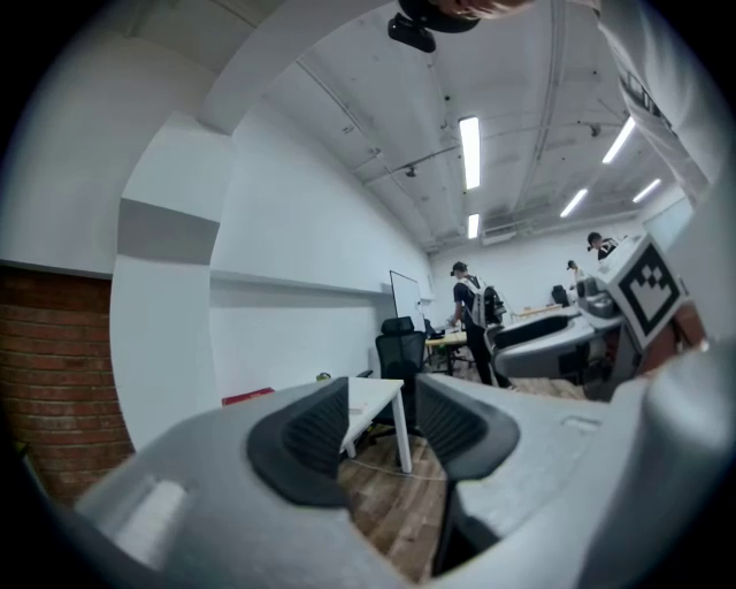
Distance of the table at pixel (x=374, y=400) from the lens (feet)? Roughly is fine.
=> 3 feet
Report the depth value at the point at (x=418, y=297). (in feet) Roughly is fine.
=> 8 feet
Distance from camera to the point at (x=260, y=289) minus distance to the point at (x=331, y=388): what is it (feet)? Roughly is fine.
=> 3 feet
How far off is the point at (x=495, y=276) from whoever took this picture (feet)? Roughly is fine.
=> 12 feet
